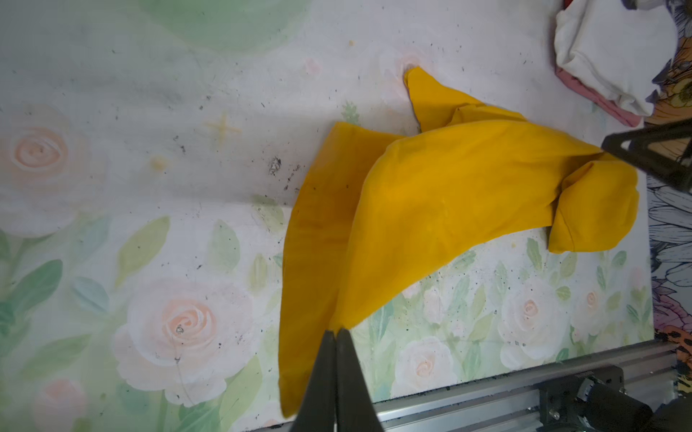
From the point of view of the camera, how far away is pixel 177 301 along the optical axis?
21.9 centimetres

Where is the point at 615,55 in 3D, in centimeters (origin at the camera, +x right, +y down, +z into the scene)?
(45.4, -23.2, 39.6)

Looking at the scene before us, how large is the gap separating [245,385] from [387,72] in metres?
0.358

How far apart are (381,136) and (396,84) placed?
74 millimetres

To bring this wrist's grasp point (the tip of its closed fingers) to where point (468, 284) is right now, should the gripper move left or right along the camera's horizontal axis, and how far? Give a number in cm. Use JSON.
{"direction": "right", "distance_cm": 17.8}

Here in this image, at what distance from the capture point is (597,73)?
1.304 ft

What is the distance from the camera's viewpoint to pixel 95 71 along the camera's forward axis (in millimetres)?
208

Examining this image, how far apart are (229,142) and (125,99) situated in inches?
3.51

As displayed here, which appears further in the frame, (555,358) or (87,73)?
(555,358)

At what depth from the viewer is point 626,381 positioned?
0.403 m

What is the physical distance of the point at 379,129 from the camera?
294mm

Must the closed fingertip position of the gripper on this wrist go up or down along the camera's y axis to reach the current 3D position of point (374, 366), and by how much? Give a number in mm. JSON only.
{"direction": "down", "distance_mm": 120}

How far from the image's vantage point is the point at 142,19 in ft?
0.725

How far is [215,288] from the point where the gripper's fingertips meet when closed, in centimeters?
17.8

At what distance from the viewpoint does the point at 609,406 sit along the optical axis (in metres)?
0.350

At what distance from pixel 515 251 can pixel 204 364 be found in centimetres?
41.9

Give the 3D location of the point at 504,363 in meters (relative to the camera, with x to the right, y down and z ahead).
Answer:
(0.237, 0.206, 0.343)

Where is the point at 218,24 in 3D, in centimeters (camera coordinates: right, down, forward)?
(-11.8, -17.1, 24.2)

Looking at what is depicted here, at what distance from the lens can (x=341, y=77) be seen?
28.2 cm

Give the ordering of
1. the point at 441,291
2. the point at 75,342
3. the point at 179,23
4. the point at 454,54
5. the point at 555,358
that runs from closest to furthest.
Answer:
the point at 75,342 → the point at 179,23 → the point at 441,291 → the point at 454,54 → the point at 555,358

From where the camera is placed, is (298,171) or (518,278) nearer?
(298,171)

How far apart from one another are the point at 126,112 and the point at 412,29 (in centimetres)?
33.5

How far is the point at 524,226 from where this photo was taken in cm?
35.0

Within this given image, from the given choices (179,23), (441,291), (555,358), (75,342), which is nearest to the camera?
(75,342)

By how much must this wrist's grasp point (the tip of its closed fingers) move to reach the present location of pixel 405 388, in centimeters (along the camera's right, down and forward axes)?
(8.3, 15.1, 19.6)

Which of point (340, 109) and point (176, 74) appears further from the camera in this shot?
point (340, 109)

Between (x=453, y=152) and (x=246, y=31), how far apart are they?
0.799 ft
